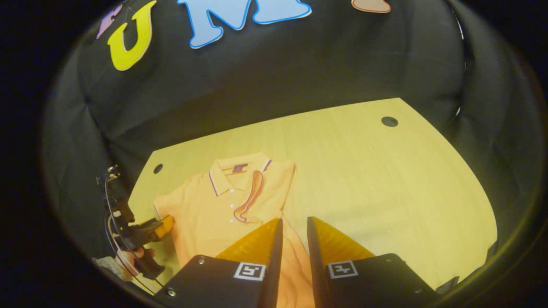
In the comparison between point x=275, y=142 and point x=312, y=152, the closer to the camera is point x=312, y=152.
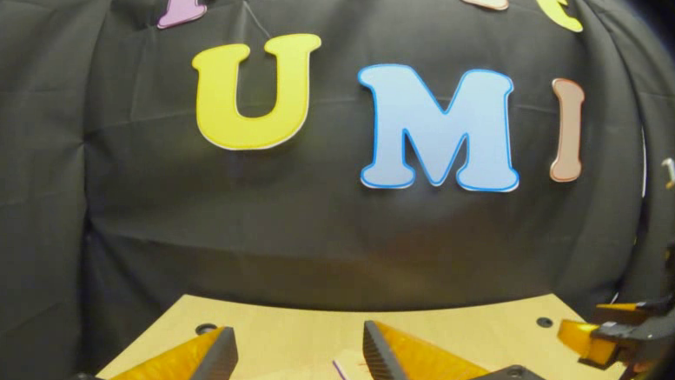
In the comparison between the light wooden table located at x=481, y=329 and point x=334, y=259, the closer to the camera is the light wooden table located at x=481, y=329.
